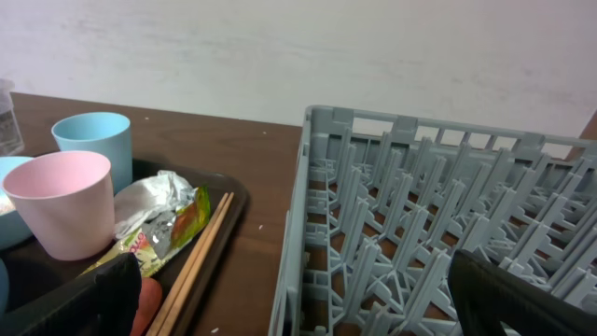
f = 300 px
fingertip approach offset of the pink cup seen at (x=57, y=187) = 18 cm.
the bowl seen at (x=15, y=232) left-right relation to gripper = Left.
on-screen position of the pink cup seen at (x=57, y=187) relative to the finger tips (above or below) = Above.
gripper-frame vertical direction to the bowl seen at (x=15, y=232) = Down.
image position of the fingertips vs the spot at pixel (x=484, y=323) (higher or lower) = Higher.
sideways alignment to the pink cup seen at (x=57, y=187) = Left: 23 cm.
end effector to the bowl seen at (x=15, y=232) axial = 15 cm.
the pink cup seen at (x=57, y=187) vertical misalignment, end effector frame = Down: 7 cm.
